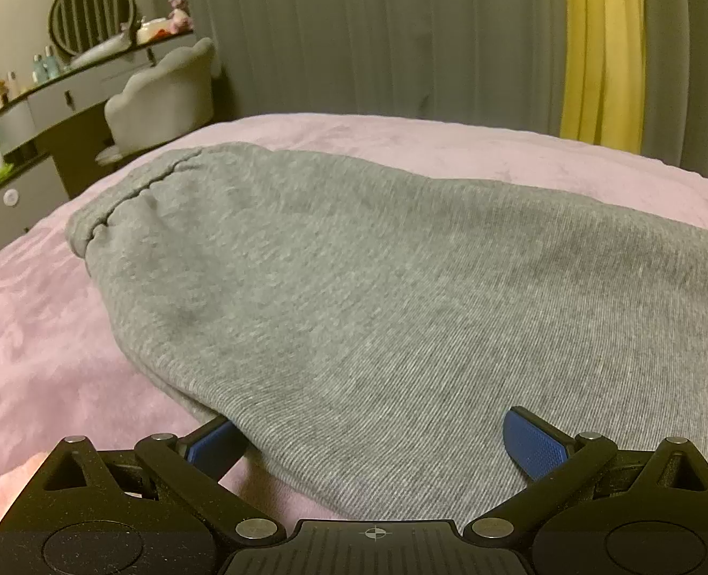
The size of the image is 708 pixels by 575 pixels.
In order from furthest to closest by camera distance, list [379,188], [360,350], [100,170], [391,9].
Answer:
[100,170], [391,9], [379,188], [360,350]

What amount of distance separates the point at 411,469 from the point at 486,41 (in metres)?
1.230

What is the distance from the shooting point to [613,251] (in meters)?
0.204

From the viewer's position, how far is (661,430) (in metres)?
0.128

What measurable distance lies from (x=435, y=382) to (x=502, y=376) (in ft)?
0.100

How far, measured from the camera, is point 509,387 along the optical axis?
16.2 cm

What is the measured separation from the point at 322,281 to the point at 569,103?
43.43 inches

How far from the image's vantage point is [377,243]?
264 millimetres

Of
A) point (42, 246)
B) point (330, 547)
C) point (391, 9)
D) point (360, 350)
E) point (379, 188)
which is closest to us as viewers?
point (330, 547)

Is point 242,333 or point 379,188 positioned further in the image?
point 379,188

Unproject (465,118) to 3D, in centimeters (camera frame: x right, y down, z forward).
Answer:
(34.7, -54.6, 117.0)

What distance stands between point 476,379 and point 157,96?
1474 mm

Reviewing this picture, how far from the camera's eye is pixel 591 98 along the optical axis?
2.995 feet

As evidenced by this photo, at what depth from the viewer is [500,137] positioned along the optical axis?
43.0 centimetres

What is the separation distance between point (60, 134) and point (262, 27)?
2.888ft

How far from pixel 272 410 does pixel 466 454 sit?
0.080m

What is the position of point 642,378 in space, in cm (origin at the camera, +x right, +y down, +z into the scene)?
(13.7, 4.1, 15.1)

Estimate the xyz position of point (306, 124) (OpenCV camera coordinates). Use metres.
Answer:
(-0.068, -0.231, 0.535)

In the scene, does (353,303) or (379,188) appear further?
(379,188)

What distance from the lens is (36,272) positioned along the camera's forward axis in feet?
1.082

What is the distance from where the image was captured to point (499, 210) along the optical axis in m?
0.236

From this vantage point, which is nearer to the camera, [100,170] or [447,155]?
[447,155]

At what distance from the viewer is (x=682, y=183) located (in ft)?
1.059
